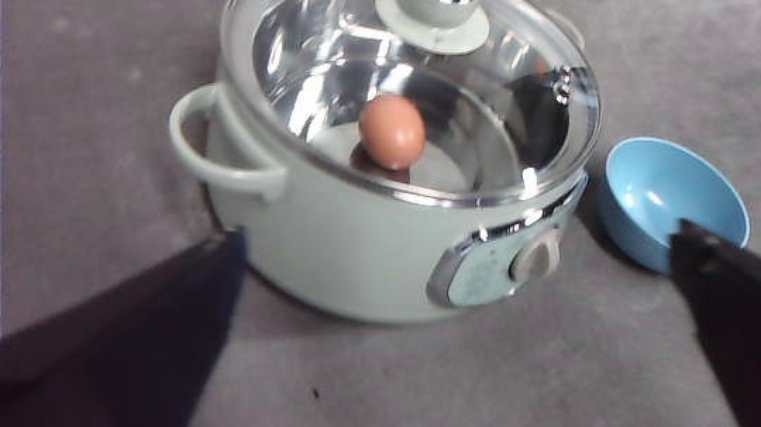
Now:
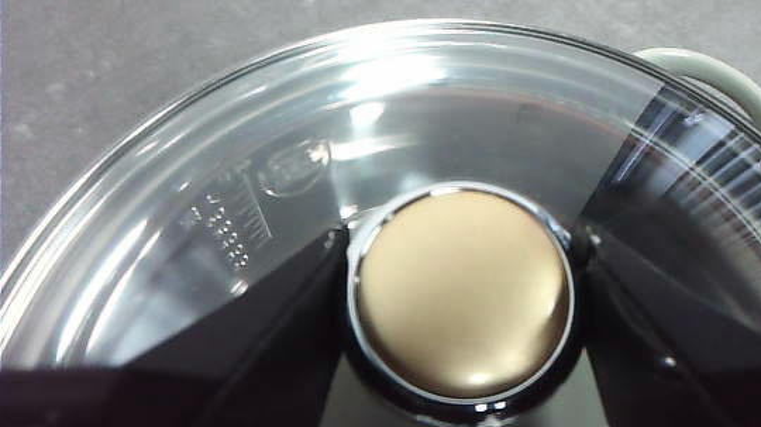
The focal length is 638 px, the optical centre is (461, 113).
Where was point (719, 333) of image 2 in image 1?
on the gripper
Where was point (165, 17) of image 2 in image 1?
out of view
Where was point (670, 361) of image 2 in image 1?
on the gripper
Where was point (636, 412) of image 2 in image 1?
on the gripper
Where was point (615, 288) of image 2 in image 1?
on the gripper
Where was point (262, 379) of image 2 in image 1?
on the gripper
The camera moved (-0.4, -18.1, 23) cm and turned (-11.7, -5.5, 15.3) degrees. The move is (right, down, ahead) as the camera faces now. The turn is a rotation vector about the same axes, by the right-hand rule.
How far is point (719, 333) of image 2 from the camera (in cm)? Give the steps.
In image 1: it moves with the camera, so can't triangulate
Depth ≈ 8.6 cm
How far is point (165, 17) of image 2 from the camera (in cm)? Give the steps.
In image 1: out of view, so can't triangulate
Depth ≈ 42.0 cm
